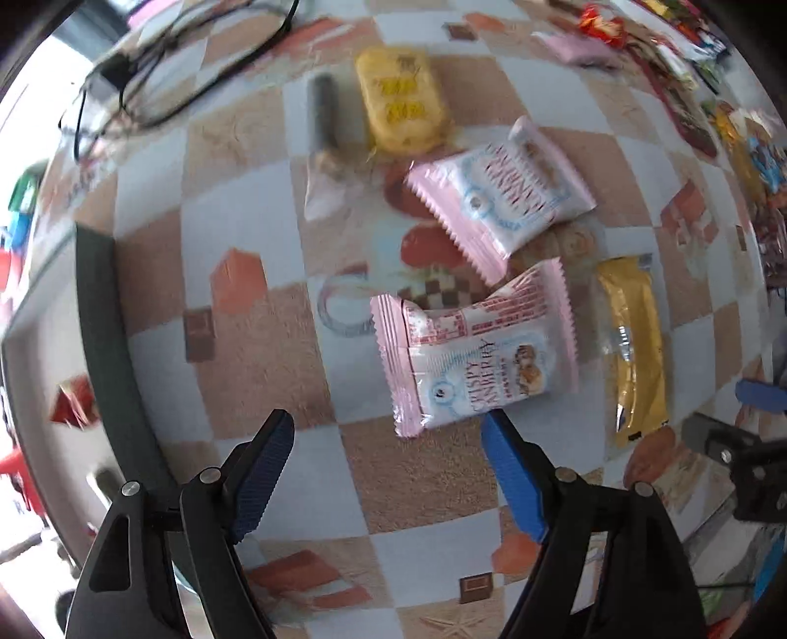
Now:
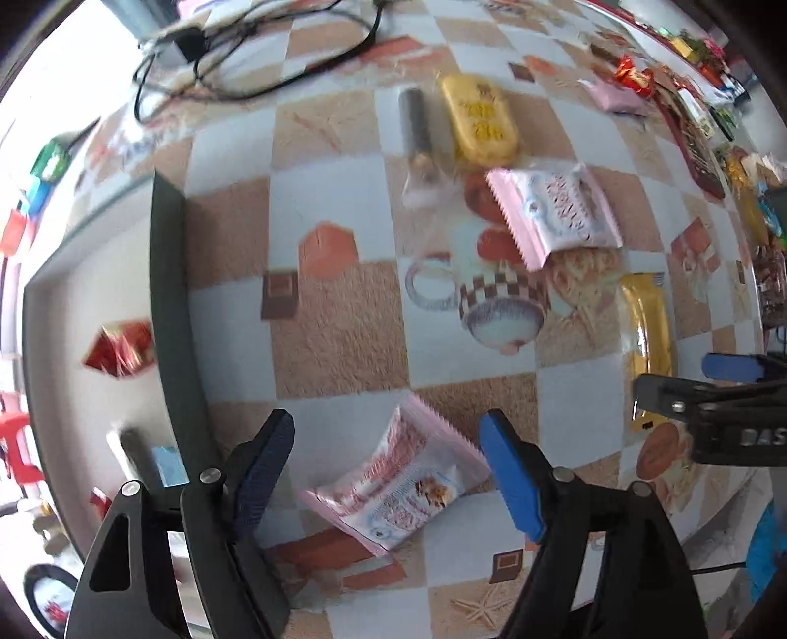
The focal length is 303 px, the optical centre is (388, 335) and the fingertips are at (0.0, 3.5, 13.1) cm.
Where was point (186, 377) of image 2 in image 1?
[134, 423]
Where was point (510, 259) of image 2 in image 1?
[445, 261]
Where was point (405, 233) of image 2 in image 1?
[314, 249]
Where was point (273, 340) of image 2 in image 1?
[199, 382]
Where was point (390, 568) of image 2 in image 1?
[354, 591]
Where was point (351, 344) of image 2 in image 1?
[271, 381]
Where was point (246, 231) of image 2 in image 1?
[167, 269]
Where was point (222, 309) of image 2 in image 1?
[154, 354]
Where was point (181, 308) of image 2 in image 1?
[123, 356]
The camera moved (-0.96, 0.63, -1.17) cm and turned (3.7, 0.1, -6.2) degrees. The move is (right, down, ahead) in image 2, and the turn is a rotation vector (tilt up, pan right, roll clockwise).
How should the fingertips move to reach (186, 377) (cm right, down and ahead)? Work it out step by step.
In image 1: (134, 423)
Lens distortion: too large to triangulate
Depth by eye ~ 16.4 cm
Right of the camera ~ -13.1 cm
Down from the camera ~ 2.7 cm
Offset = (right, down, depth) - fingertips = (-13.1, 2.7, 16.4) - (0.0, 3.5, 13.1) = (-13.1, -0.8, 3.3) cm
Between the fingers? no
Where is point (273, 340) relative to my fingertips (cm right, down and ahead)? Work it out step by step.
In image 1: (199, 382)
Lens distortion: too large to triangulate
Depth by eye ~ 18.1 cm
Right of the camera ~ -7.2 cm
Down from the camera ~ 0.3 cm
Offset = (right, down, depth) - fingertips = (-7.2, 0.3, 18.1) - (0.0, 3.5, 13.1) = (-7.2, -3.2, 5.0) cm
Between the fingers? no
